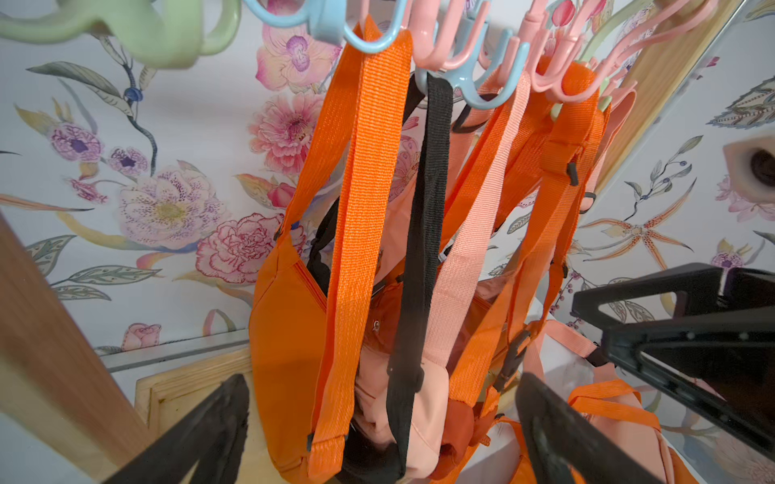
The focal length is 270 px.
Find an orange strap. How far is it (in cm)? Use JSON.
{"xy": [372, 155], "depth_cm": 13.8}
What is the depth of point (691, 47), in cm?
26.7
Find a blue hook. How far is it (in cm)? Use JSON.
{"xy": [324, 19], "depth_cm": 10.0}
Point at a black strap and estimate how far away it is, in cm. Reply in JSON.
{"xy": [426, 219], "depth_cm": 17.3}
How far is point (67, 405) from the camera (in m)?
0.148
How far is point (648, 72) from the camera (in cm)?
29.3
